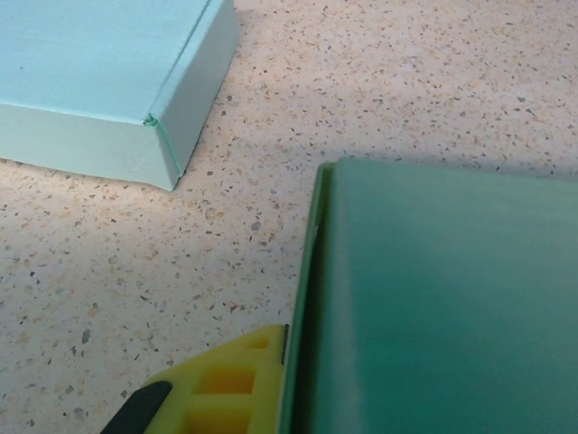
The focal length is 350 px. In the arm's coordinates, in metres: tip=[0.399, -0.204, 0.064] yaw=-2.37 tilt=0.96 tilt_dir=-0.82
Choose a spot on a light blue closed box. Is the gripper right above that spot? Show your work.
Light blue closed box: at (99, 72)
Going straight down, the gripper lands at: (290, 364)
Offset right in the picture ≈ -0.086 m
Offset up in the picture ≈ 0.115 m
Picture right, in the arm's axes = (cos(yaw), sin(yaw)) = (cos(-2.37), sin(-2.37)) = (-0.717, -0.697)
Picture up, in the arm's axes = (-sin(yaw), cos(yaw)) = (0.697, -0.717)
Move = offset right × picture right + offset up × picture up = -0.086 × (-0.717, -0.697) + 0.115 × (0.697, -0.717) = (0.142, -0.023) m
Goal = tip + move = (0.399, -0.204) + (0.142, -0.023) = (0.541, -0.227) m
Length of the move = √(0.142² + (-0.023)²) = 0.144 m
Lined up (within 0.02 m)? 0.144 ≥ 0.02, so no
